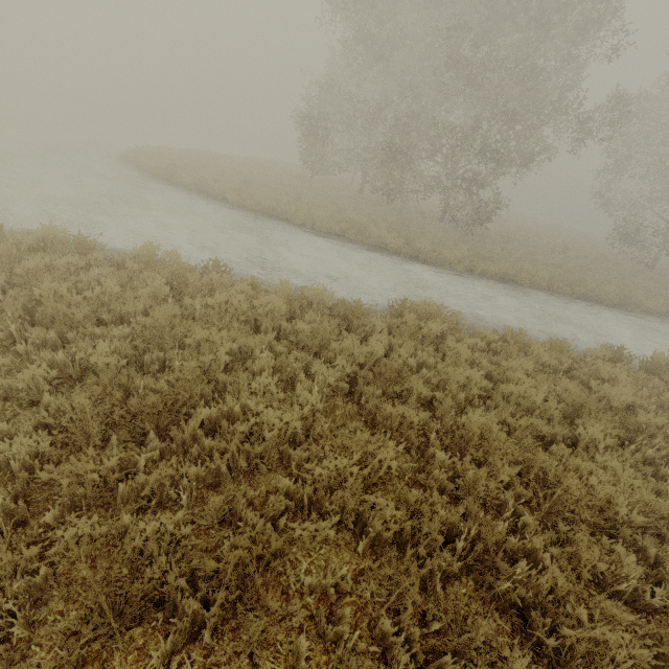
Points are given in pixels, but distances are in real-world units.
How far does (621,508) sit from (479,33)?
17679 mm

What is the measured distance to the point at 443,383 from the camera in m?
5.59

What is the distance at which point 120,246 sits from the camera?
8.60 metres

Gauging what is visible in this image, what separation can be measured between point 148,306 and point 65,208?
7.90 metres

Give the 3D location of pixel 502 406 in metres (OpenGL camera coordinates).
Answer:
(2.78, -1.19, -5.55)

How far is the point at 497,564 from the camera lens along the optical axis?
291 centimetres

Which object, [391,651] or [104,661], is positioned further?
[391,651]

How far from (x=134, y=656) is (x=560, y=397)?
6.75 meters

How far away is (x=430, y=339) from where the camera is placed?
7.08 metres

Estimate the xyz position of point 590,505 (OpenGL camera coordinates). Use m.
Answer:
(2.95, -1.97, -3.86)

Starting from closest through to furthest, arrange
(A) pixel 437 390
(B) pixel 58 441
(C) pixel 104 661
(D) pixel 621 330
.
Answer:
(C) pixel 104 661, (B) pixel 58 441, (A) pixel 437 390, (D) pixel 621 330

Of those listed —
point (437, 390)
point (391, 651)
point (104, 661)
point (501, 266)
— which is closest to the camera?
point (104, 661)

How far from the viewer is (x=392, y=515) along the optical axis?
332cm

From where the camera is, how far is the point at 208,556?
9.46 feet

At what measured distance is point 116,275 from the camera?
5816mm

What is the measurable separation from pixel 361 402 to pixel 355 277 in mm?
6185

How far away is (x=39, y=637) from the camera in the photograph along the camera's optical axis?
224cm

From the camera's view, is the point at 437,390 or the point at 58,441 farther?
the point at 437,390

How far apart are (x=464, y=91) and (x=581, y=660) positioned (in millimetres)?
19368

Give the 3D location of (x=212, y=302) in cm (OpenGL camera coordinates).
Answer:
(-209, 55, -575)

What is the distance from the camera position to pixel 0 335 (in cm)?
443
